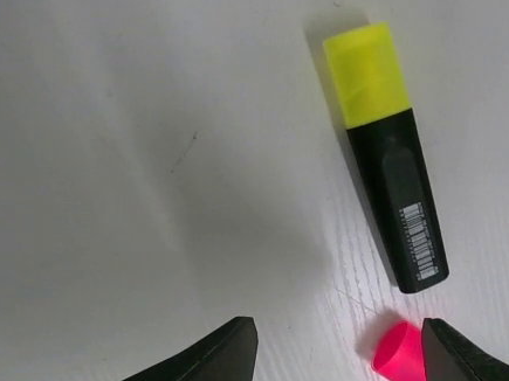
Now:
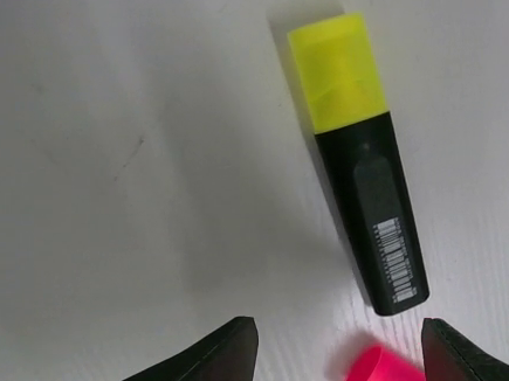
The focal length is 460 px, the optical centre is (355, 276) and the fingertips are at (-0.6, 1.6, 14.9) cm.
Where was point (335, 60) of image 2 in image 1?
[363, 64]
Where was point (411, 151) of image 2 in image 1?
[430, 144]
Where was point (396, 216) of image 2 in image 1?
[419, 201]
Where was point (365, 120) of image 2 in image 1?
[391, 116]
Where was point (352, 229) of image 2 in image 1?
[380, 214]
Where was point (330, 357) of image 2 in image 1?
[359, 333]
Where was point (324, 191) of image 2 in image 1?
[354, 179]
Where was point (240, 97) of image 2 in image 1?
[279, 99]
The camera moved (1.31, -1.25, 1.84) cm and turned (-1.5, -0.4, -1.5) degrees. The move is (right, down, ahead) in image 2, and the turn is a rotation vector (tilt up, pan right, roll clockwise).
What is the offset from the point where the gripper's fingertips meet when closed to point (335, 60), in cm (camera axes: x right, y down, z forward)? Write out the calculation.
Same point in image 1: (363, 64)
Lens distortion: small
With the camera's turn undone = (363, 64) rotated by (1.5, 0.4, 1.5) degrees = (372, 50)
Disparity in x = 372 − 335 = 37 px
Pixels from centre = 372 − 355 = 17 px
Depth = (focal length × move right − pixels from centre × move ahead) ÷ disparity = (460 × 1.31 − 17 × 1.84) ÷ 37 = (602.6 − 31.28) ÷ 37 = 571.32 ÷ 37 = 15.4 cm
Right of the camera = (x − centre x) × depth ÷ focal length = (335 − 355) × 15.4 ÷ 460 = -0.7 cm
Down from the camera = (y − centre y) × depth ÷ focal length = (60 − 276) × 15.4 ÷ 460 = -7.2 cm
Offset = (right, down, depth) − fingertips = (-0.7, -7.2, 15.4) − (-0.6, 1.6, 14.9) = (-0.1, -8.8, 0.5) cm
If I closed now, would that point be between the fingertips? no
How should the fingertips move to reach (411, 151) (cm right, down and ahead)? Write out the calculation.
Same point in image 1: (430, 144)
Lens distortion: small
With the camera's turn undone = (430, 144) rotated by (1.5, 0.4, 1.5) degrees = (438, 133)
Disparity in x = 438 − 411 = 27 px
Pixels from centre = 438 − 355 = 83 px
Depth = (focal length × move right − pixels from centre × move ahead) ÷ disparity = (460 × 1.31 − 83 × 1.84) ÷ 27 = (602.6 − 152.72) ÷ 27 = 449.88 ÷ 27 = 16.7 cm
Right of the camera = (x − centre x) × depth ÷ focal length = (411 − 355) × 16.7 ÷ 460 = 2.0 cm
Down from the camera = (y − centre y) × depth ÷ focal length = (151 − 276) × 16.7 ÷ 460 = -4.5 cm
Offset = (right, down, depth) − fingertips = (2.0, -4.5, 16.7) − (-0.6, 1.6, 14.9) = (2.6, -6.1, 1.8) cm
If I closed now, would that point be between the fingertips? no
